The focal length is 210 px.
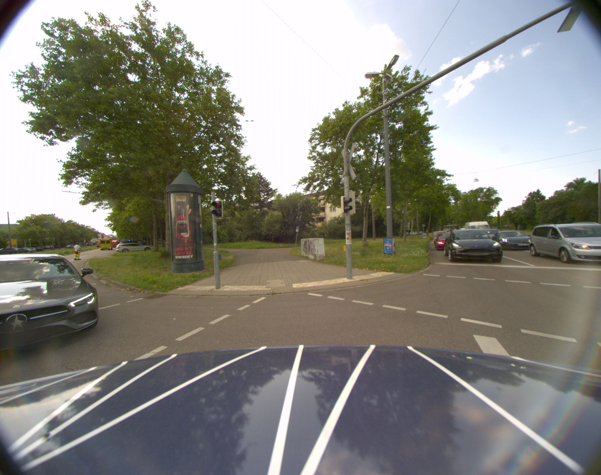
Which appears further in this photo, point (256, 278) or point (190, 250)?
point (190, 250)

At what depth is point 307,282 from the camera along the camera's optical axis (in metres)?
7.92

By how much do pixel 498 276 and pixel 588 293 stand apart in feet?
7.62

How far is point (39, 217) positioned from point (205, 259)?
104 metres

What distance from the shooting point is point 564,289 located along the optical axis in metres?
5.62

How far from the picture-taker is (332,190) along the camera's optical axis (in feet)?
56.2

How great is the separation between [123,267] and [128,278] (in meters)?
4.71

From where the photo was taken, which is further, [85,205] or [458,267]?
[85,205]

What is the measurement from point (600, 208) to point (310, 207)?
5229 centimetres

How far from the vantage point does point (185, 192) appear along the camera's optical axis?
10.3 metres

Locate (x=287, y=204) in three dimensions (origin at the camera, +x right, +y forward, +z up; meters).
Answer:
(-2.05, 31.48, 5.20)

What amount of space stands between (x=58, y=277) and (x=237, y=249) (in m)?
23.2

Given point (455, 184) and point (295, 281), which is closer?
point (295, 281)

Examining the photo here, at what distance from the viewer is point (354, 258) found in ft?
43.7

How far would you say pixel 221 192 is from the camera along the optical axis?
17025 mm

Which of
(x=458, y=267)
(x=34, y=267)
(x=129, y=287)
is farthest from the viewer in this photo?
(x=458, y=267)

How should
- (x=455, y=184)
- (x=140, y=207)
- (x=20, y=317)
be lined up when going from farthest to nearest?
(x=455, y=184), (x=140, y=207), (x=20, y=317)

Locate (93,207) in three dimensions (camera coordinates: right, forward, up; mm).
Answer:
(-19533, 19778, 2981)

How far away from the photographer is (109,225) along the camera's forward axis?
48.6m

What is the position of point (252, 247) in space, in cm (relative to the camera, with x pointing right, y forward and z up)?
(-663, 2846, -107)

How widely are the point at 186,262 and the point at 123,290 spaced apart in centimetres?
292

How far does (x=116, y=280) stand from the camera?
30.5ft

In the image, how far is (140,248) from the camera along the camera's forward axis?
32657 millimetres
